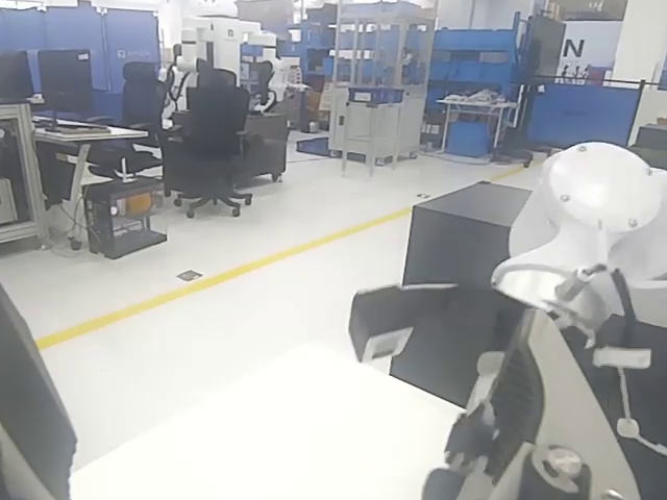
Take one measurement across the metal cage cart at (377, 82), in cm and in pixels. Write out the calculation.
Physical size ≈ 111.8 cm
Opposite edges: (331, 77), (426, 88)
Apparent size = √((426 − 331)² + (88 − 77)²) = 96 px
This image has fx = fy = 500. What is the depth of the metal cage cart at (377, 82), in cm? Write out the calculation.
Distance from the camera = focal length × physical size ÷ apparent size = 500 × 111.8 ÷ 96 = 582.3 cm
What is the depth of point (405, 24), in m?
5.650
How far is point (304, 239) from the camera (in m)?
3.580
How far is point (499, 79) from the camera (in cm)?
566.5
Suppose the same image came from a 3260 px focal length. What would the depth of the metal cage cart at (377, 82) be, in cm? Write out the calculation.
Distance from the camera = focal length × physical size ÷ apparent size = 3260 × 111.8 ÷ 96 = 3796.5 cm
